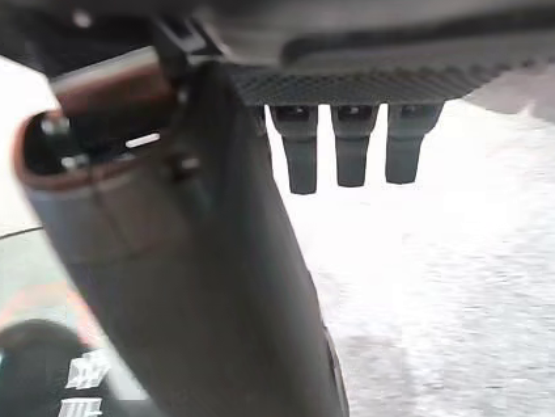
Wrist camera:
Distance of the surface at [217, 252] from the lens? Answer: 61 mm
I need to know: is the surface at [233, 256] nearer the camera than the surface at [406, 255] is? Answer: yes
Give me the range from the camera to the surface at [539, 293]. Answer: 541 mm
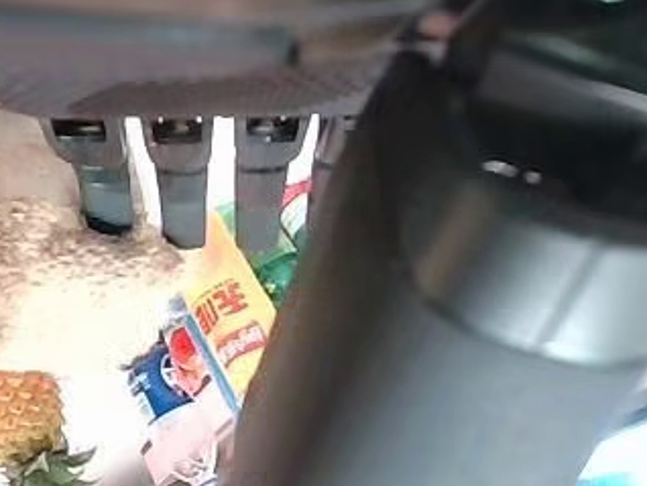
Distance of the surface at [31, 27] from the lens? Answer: 59 mm
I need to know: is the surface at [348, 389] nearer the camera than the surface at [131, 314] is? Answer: yes
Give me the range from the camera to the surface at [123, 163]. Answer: 127 mm
